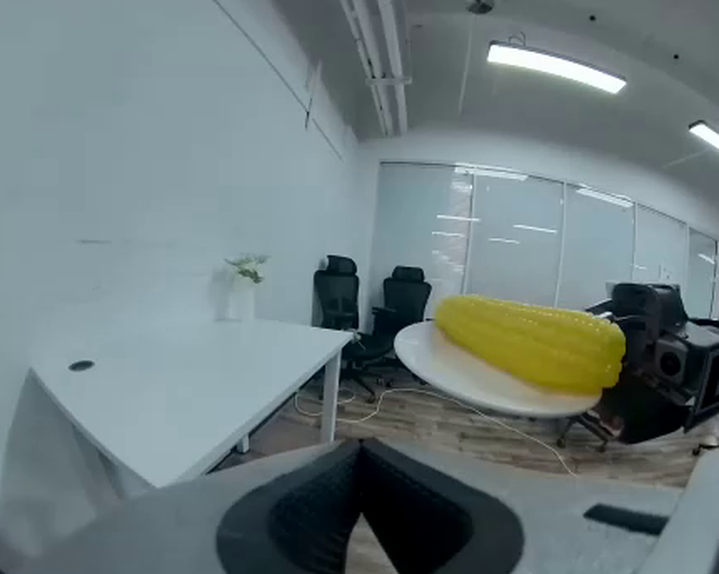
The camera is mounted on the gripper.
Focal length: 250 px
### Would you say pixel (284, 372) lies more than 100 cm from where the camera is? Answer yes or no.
no

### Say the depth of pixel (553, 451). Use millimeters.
about 1356 mm

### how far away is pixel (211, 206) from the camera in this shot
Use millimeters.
about 996 mm

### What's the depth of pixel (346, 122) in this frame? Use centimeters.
about 256.4 cm

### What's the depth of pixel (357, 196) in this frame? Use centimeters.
about 311.6 cm

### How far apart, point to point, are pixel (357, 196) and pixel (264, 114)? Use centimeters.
about 194.2 cm

